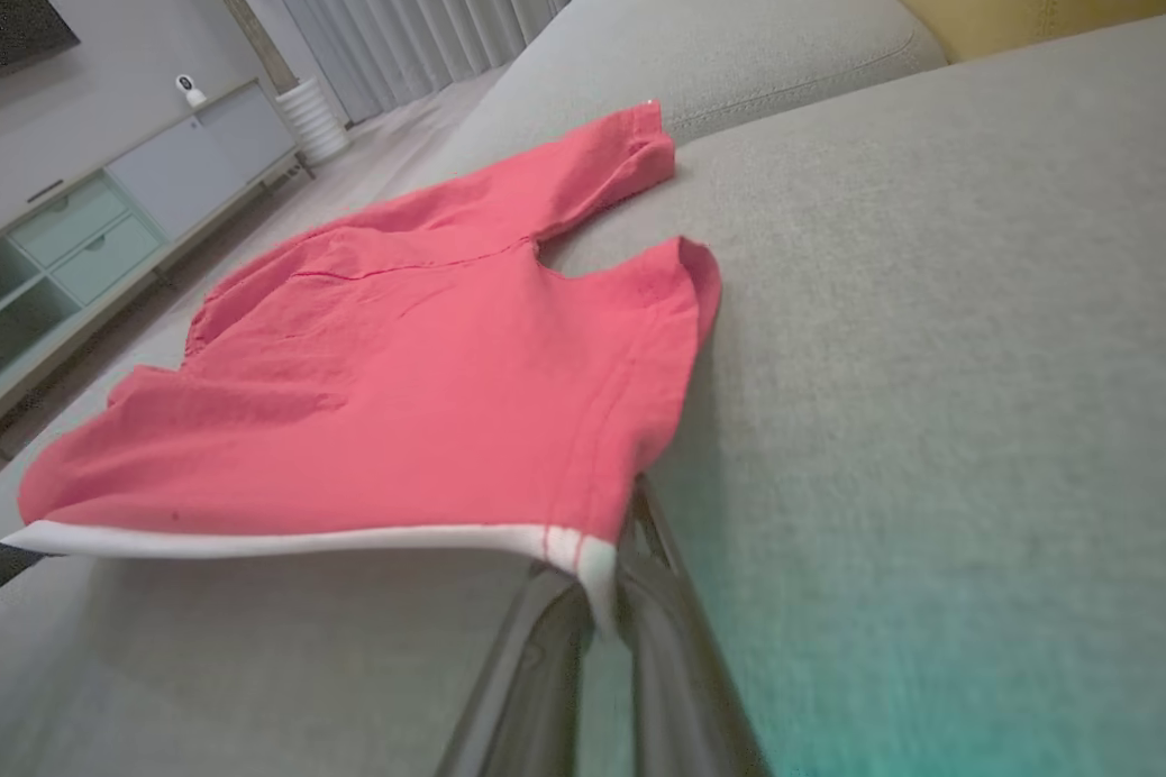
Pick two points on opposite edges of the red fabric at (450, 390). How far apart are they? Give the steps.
Actual size: about 21.5 cm
Opposite edges: (98, 525), (719, 287)
Size in pixels = sqrt((719 - 98)^2 + (525 - 287)^2) = 665 px
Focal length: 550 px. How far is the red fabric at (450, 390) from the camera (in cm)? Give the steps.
Depth = focal length * actual size / size in pixels = 550 * 21.5 / 665 = 17.8 cm
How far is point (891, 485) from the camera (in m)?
0.125
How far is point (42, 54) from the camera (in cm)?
191.5
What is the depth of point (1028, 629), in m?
0.100
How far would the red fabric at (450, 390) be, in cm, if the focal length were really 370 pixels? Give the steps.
Depth = focal length * actual size / size in pixels = 370 * 21.5 / 665 = 12.0 cm
